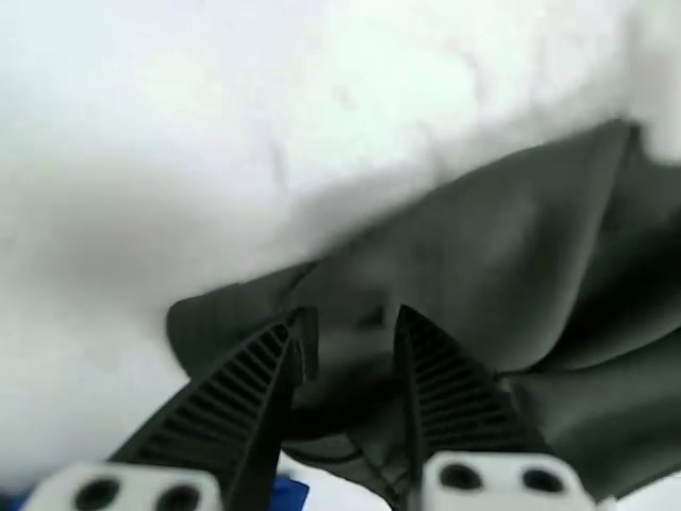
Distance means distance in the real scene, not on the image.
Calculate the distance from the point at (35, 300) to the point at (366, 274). The point at (366, 274) lies at a distance from the point at (35, 300) of about 8.8cm.
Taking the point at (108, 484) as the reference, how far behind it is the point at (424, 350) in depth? Relative to the camera, the point at (424, 350) is deeper than the point at (108, 484) by 3.6cm.
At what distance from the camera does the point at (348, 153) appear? The camera sees the point at (348, 153) at a depth of 11.8cm.
